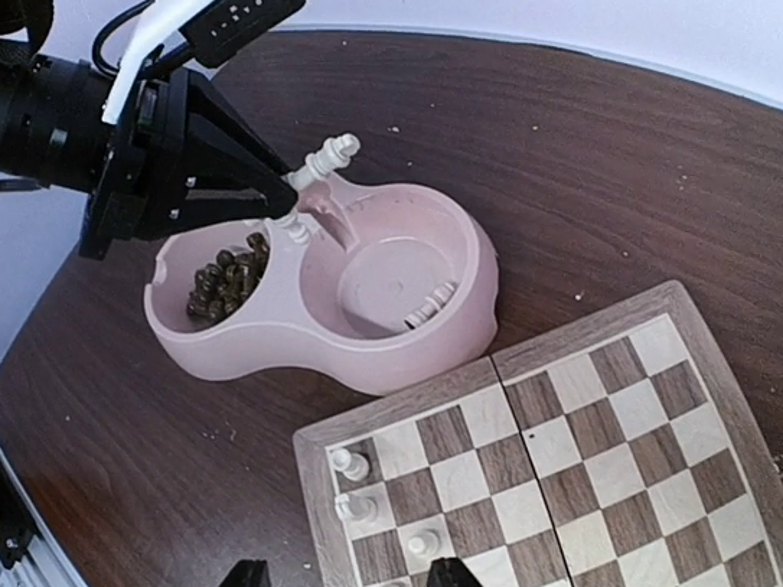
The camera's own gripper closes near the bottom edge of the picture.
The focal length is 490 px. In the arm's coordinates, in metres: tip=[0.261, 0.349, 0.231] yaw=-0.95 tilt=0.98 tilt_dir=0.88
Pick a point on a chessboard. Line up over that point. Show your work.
Chessboard: at (590, 463)
Where the gripper would land: (475, 573)
Offset right in the image ≈ 0.076 m
Offset up in the image ≈ 0.054 m
Image right, in the arm's axes = (cos(yaw), sin(yaw)) = (cos(-0.95), sin(-0.95)) = (0.582, -0.813)
Image up, in the arm's axes = (-sin(yaw), cos(yaw)) = (0.813, 0.582)
Move = offset right × image right + offset up × image up = 0.076 × (0.582, -0.813) + 0.054 × (0.813, 0.582) = (0.088, -0.030) m
New position = tip + move = (0.261, 0.349) + (0.088, -0.030) = (0.349, 0.319) m
Distance to move = √(0.088² + (-0.030)²) = 0.093 m
Lined up already (within 0.02 m)? 0.093 ≥ 0.02, so no
